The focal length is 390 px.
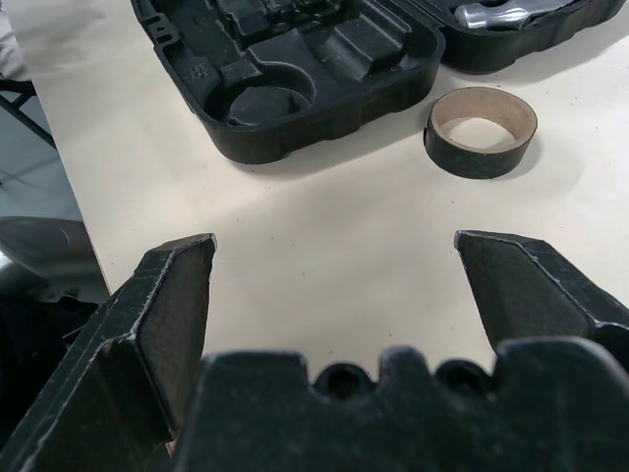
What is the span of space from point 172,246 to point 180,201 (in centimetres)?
12.3

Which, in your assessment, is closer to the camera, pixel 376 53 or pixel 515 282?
pixel 515 282

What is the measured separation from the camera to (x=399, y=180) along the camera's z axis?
193 mm

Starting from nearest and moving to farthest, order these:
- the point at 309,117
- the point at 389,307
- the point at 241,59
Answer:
the point at 389,307 → the point at 309,117 → the point at 241,59

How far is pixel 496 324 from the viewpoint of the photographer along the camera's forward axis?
8.7cm

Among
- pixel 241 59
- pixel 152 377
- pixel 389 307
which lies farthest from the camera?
pixel 241 59

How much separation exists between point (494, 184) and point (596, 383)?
15.3 centimetres

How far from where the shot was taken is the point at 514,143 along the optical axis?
0.180 meters

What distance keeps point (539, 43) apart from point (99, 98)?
0.276m

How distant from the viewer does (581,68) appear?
22.2 cm

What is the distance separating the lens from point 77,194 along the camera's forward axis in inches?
8.28

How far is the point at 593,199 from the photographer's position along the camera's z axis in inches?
6.90

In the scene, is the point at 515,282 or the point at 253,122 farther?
the point at 253,122

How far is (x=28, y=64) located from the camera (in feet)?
0.951

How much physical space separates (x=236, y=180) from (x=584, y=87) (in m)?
0.198

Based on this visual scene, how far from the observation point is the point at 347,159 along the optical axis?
0.203 m

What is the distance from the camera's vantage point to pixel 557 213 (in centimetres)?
17.3

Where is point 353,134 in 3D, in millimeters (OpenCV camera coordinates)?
(23, -55, 213)

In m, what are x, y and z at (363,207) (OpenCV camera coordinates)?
(0.025, -0.012, 0.185)

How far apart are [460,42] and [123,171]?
0.666 feet

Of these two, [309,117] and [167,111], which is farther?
[167,111]

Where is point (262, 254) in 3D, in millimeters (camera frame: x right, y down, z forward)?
(-21, 9, 176)

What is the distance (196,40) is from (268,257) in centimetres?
18.0
